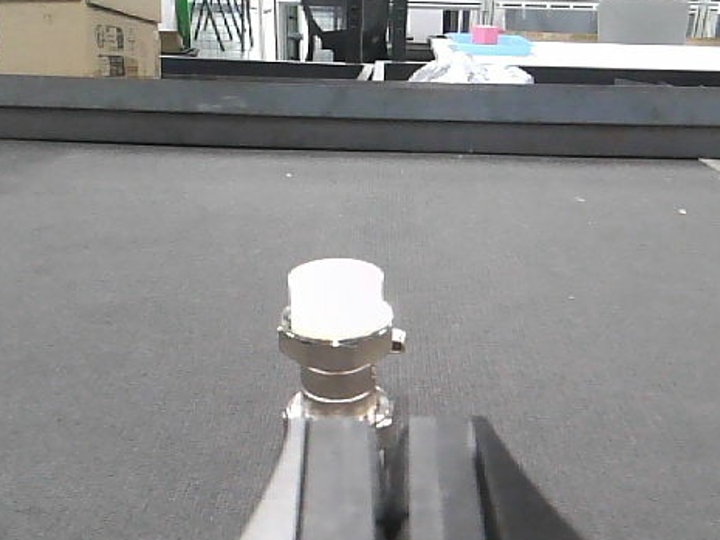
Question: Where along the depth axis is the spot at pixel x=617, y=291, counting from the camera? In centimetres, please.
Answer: Its depth is about 53.1 centimetres.

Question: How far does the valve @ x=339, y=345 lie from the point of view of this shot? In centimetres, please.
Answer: Looks like 32.2 centimetres.

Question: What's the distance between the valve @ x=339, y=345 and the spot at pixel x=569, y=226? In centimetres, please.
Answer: They're about 39.5 centimetres apart.

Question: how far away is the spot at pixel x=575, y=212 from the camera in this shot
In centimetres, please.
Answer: About 69.7 centimetres from the camera.

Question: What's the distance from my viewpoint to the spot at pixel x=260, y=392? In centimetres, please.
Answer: It's about 41.0 centimetres away.

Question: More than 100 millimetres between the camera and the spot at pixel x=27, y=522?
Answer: yes

